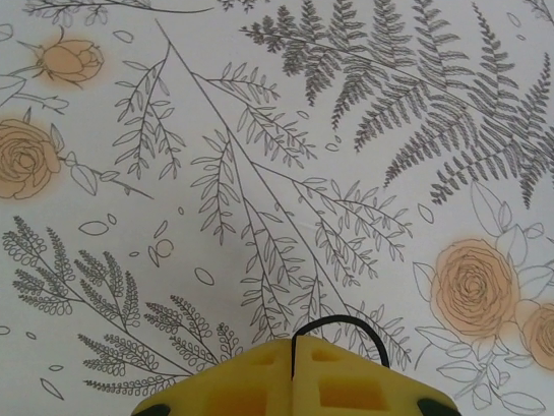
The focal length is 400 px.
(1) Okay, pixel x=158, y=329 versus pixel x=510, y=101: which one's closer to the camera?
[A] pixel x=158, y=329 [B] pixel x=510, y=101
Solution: [A] pixel x=158, y=329
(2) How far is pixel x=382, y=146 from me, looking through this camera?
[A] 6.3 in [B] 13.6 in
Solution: [A] 6.3 in
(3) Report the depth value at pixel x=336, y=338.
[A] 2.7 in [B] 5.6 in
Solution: [B] 5.6 in
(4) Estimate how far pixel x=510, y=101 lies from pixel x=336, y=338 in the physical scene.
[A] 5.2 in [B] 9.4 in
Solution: [A] 5.2 in
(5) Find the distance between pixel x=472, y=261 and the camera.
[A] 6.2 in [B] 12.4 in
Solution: [A] 6.2 in
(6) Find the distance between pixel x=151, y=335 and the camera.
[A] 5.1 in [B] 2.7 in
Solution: [A] 5.1 in
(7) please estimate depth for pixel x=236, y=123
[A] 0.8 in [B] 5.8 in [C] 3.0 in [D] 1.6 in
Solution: [B] 5.8 in
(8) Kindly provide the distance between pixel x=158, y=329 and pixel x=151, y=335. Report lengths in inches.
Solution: 0.1 in
